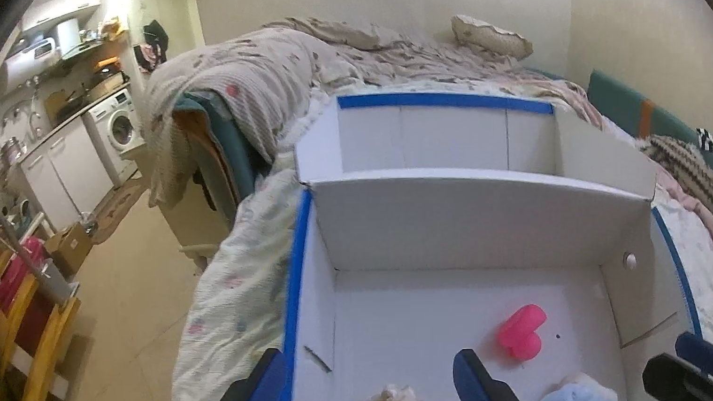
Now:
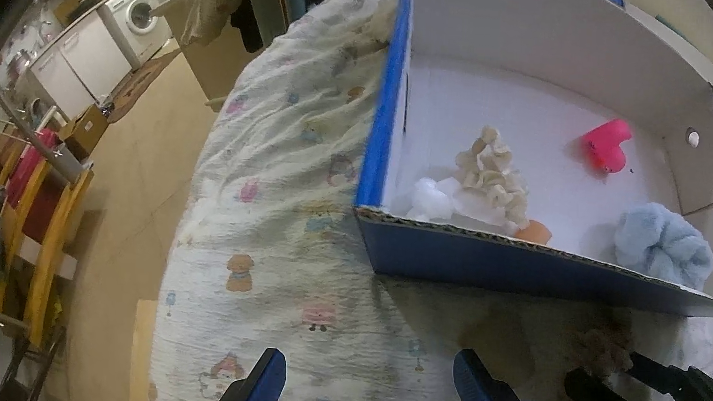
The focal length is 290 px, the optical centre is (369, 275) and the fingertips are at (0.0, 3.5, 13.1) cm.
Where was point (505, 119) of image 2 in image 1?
[418, 336]
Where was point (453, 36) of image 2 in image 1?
[368, 257]
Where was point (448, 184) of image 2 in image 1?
out of view
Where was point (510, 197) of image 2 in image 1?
out of view
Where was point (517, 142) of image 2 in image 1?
[431, 360]
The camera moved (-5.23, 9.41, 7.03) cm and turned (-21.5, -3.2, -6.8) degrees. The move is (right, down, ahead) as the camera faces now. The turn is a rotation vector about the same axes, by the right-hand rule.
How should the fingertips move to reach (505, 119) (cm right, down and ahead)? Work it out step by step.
In image 1: (418, 336)
Lens distortion: too large to triangulate
Depth by eye ≈ 19.8 cm
Right of the camera ≈ 11.4 cm
Down from the camera ≈ -13.0 cm
From the fingertips = (right, down, depth) - fingertips = (11.4, -13.0, 19.8) - (0.0, 3.5, 13.1) = (11.4, -16.5, 6.7) cm
Between the fingers? no
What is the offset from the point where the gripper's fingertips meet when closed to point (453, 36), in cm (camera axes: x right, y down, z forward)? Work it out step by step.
In image 1: (368, 257)
Lens distortion: too large to triangulate
Depth by eye ≈ 18.5 cm
Right of the camera ≈ 7.5 cm
Down from the camera ≈ -21.3 cm
From the fingertips = (right, down, depth) - fingertips = (7.5, -21.3, 18.5) - (0.0, 3.5, 13.1) = (7.5, -24.8, 5.4) cm
Between the fingers? no
